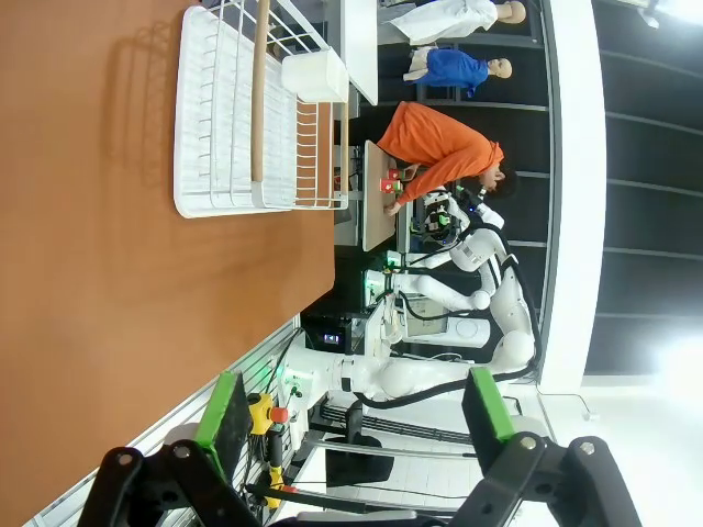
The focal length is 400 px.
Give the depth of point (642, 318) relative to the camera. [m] 3.07 m.
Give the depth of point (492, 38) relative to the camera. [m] 2.91 m.
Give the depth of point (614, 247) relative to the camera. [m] 3.02 m.
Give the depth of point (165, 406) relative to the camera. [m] 0.46 m.
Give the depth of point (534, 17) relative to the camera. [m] 2.77 m.
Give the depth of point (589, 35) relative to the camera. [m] 2.62 m.
